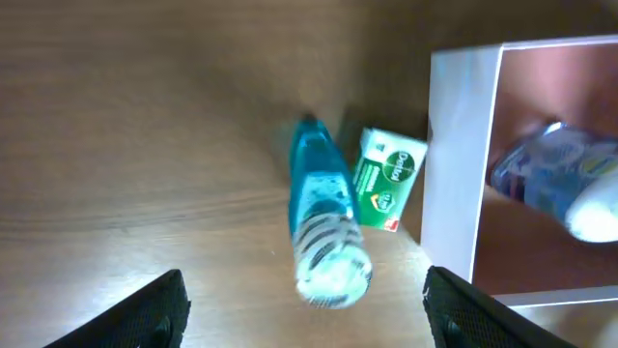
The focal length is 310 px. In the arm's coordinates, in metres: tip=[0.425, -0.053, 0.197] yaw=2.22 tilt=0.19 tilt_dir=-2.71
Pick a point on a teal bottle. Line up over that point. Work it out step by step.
Teal bottle: at (323, 227)
Going straight down, the gripper lands at: (303, 213)
Offset right in the image ≈ 0.008 m
Offset up in the image ≈ -0.001 m
Image right, in the arm's axes = (cos(yaw), sin(yaw)) = (cos(2.22), sin(2.22)) = (-0.605, 0.797)
Image up, in the arm's axes = (-sin(yaw), cos(yaw)) = (-0.797, -0.605)
Move = offset right × image right + offset up × image up = 0.008 × (-0.605, 0.797) + (-0.001) × (-0.797, -0.605) = (-0.004, 0.007) m
Goal = tip + move = (0.425, -0.053) + (-0.004, 0.007) = (0.421, -0.046) m
Distance to move = √((-0.004)² + 0.007²) = 0.008 m
Lined up before moving (within 0.02 m)? 0.008 < 0.02, so yes
